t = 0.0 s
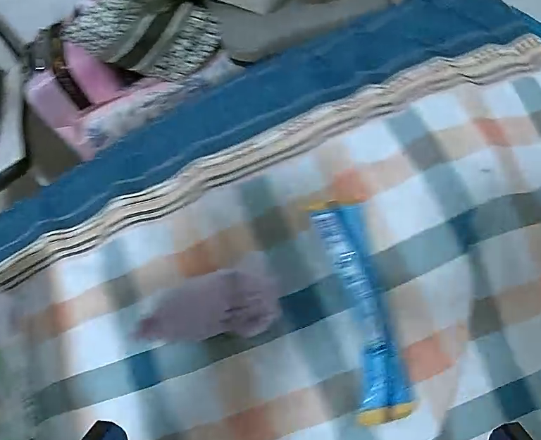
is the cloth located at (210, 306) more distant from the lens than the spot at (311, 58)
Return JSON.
{"answer": false}
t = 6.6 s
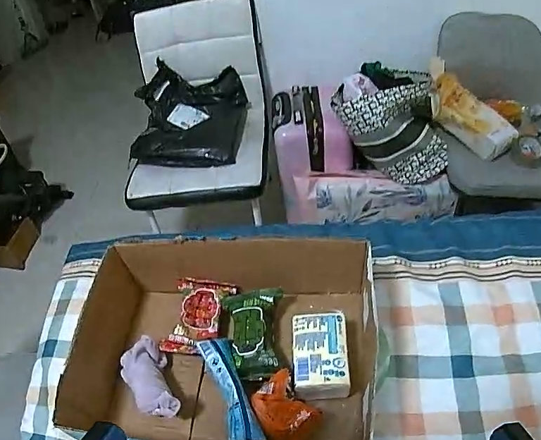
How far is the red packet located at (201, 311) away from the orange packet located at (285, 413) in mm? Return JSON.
{"answer_mm": 183}
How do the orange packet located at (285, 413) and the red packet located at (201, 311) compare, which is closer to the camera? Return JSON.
{"answer": "orange packet"}
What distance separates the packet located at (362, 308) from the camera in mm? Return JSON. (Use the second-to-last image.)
{"answer_mm": 304}
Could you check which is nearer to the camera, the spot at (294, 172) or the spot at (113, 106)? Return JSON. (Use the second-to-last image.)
{"answer": "spot at (294, 172)"}
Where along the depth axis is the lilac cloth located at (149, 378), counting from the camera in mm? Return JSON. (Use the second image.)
{"answer_mm": 471}
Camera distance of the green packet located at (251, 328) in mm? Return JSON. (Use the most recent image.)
{"answer_mm": 497}
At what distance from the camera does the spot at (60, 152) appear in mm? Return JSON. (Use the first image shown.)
{"answer_mm": 1136}
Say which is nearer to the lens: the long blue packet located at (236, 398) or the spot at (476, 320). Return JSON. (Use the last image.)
{"answer": "long blue packet located at (236, 398)"}
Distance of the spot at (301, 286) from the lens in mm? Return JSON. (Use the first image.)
{"answer_mm": 335}
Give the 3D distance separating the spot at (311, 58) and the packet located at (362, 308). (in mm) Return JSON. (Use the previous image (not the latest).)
{"answer_mm": 270}
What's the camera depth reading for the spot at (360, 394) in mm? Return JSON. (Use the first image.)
{"answer_mm": 291}
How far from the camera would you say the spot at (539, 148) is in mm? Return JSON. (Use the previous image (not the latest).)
{"answer_mm": 337}
